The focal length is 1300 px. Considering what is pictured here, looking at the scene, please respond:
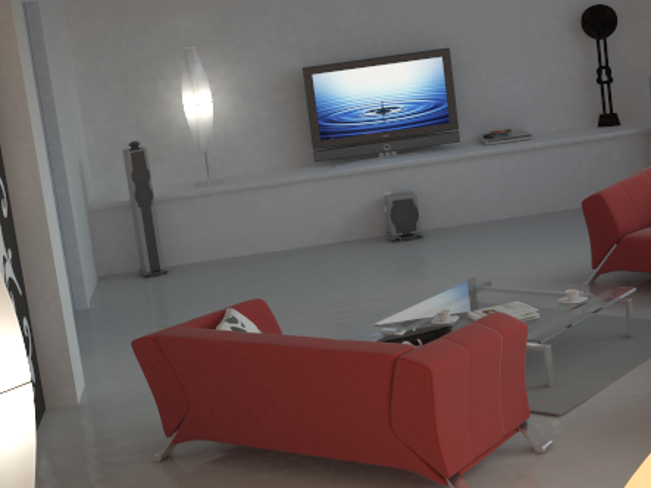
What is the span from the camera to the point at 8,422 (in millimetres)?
4804

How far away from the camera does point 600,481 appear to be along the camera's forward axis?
594 centimetres

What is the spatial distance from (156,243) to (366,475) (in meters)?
5.35

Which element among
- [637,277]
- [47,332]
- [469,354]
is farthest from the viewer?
[637,277]

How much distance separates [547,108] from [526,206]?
108 cm

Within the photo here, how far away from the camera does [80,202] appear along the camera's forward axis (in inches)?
433

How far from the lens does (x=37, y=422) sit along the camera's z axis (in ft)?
25.2

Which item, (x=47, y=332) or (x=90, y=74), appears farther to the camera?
(x=90, y=74)

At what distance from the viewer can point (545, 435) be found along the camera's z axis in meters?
6.56

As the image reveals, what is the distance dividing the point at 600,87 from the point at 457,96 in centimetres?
136

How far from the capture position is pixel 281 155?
12.2 meters

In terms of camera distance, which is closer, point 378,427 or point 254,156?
point 378,427

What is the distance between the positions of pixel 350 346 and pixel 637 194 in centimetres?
388

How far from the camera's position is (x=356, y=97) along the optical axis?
11875 millimetres

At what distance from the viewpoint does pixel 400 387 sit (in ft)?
18.8

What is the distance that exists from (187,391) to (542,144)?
5991mm

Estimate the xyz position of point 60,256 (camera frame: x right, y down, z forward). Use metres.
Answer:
(-1.66, 0.08, 8.14)

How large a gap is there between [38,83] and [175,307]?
6.74 feet

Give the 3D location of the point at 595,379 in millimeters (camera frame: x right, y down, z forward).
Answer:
(1491, 748, 7249)

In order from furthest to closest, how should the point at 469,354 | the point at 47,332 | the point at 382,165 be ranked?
the point at 382,165 → the point at 47,332 → the point at 469,354

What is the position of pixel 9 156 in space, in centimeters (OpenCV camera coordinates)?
(-188, -52, 770)

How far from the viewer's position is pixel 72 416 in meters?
7.80
